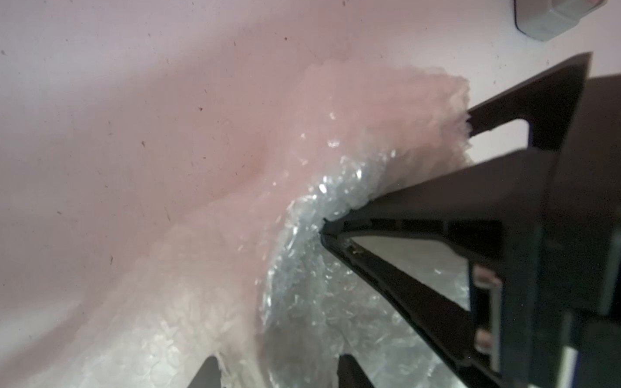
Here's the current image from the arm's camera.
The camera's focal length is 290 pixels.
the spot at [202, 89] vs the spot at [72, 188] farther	The spot at [202, 89].
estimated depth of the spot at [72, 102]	12.7 cm.
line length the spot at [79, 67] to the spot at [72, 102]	1.6 cm.
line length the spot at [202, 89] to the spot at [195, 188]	5.1 cm.
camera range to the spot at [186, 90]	15.2 cm.
